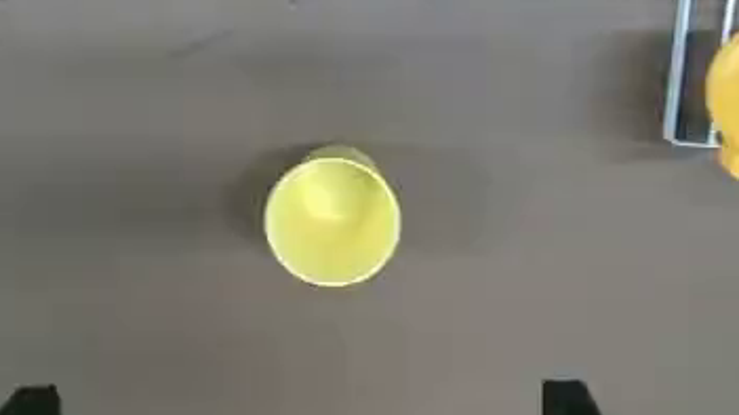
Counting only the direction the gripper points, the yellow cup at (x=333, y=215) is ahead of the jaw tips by 32 cm.
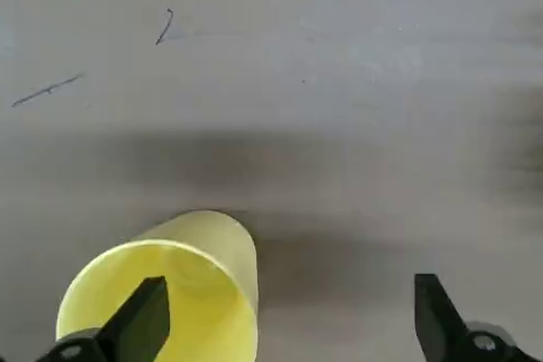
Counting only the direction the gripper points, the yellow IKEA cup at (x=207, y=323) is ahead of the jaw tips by 5 cm.
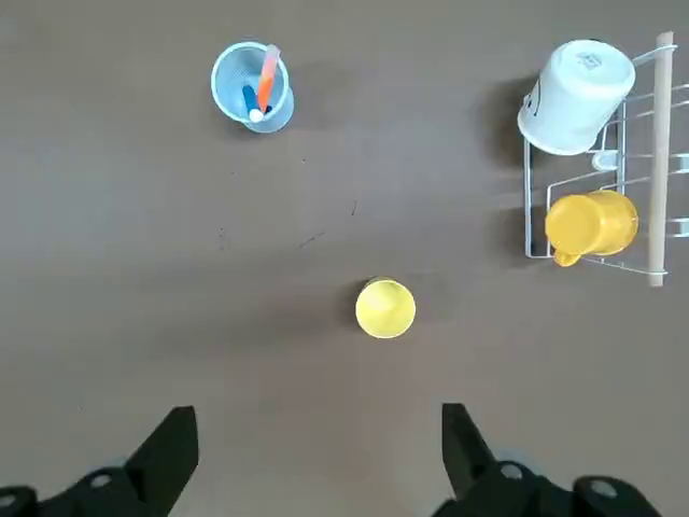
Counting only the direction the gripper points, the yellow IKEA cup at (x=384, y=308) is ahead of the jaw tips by 38 cm.
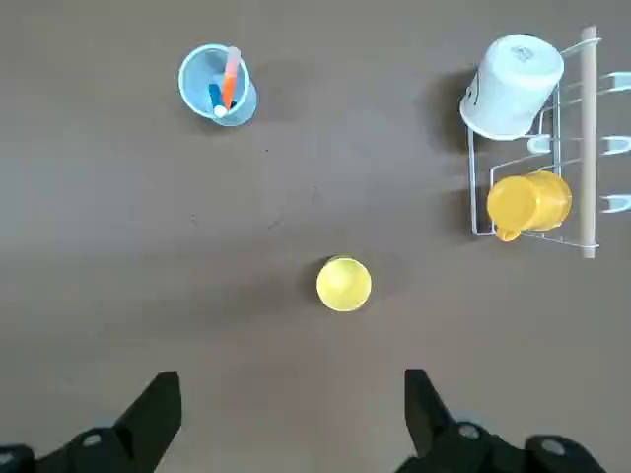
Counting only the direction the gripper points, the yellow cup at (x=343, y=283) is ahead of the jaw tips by 38 cm.
